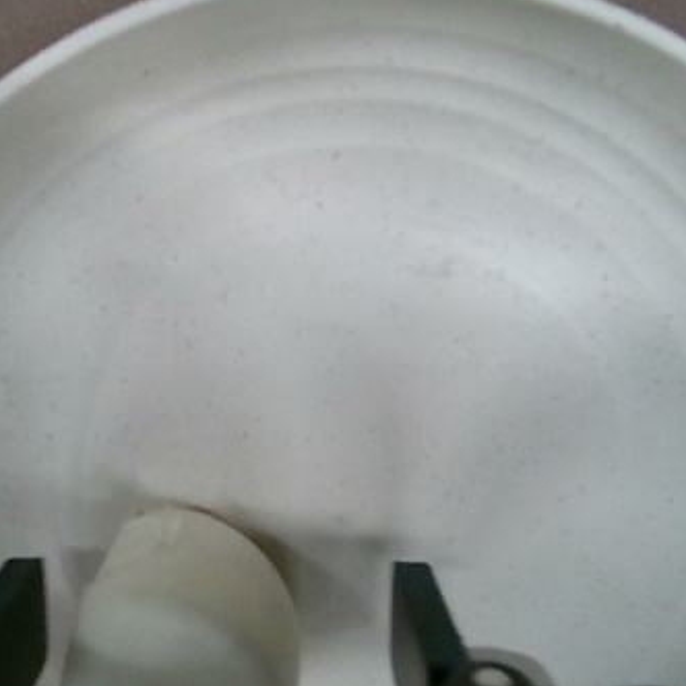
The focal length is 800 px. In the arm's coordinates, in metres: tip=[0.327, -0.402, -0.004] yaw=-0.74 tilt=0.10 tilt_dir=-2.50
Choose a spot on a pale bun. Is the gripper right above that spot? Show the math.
Pale bun: at (180, 647)
Spot straight below the gripper: (216, 625)
Offset right in the picture ≈ -0.002 m
Offset up in the picture ≈ 0.018 m (measured parallel to the ground, though from here the point appears below the landing spot)
Picture right, in the arm's axes = (cos(yaw), sin(yaw)) = (cos(-0.74), sin(-0.74)) = (0.738, -0.674)
Picture up, in the arm's axes = (-sin(yaw), cos(yaw)) = (0.674, 0.738)
Move = offset right · picture right + offset up · picture up = -0.002 · (0.738, -0.674) + 0.018 · (0.674, 0.738) = (0.011, 0.015) m
Target = tip + move = (0.327, -0.402) + (0.011, 0.015) = (0.338, -0.387) m
Length of the move = √(0.011² + 0.015²) = 0.019 m
Lined up (within 0.02 m)? 0.019 < 0.02, so yes
